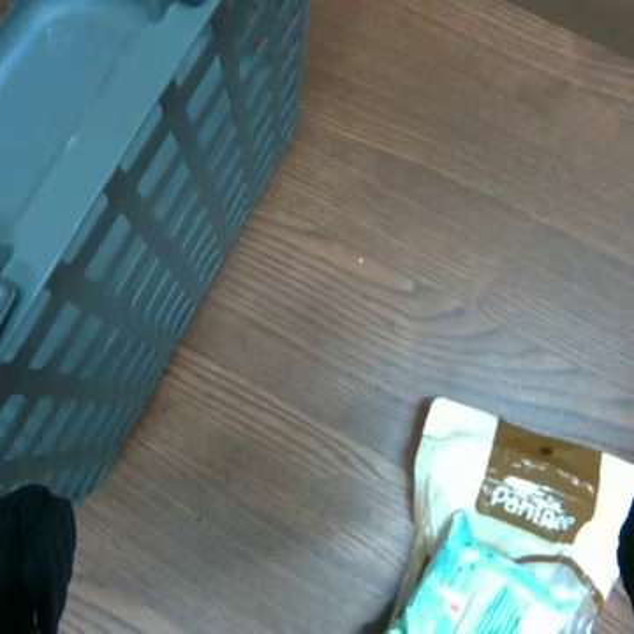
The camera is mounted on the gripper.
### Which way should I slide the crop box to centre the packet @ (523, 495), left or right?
Right.

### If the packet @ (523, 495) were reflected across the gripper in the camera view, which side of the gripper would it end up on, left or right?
Left.

